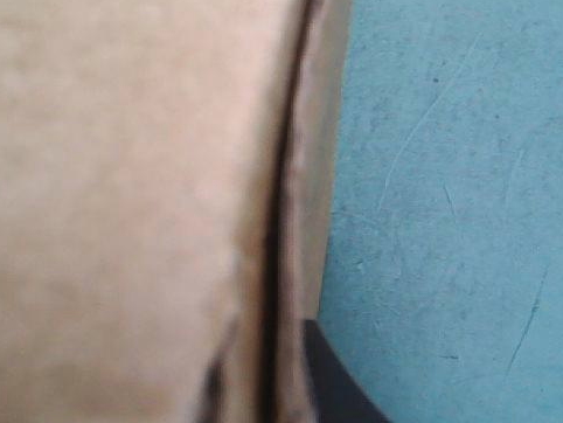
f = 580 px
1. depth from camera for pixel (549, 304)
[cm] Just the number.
22.8
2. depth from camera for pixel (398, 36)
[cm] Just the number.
27.2
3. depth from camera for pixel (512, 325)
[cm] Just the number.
22.8
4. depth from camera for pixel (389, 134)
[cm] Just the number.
25.7
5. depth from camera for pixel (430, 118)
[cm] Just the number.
25.7
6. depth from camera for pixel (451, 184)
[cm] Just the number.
24.7
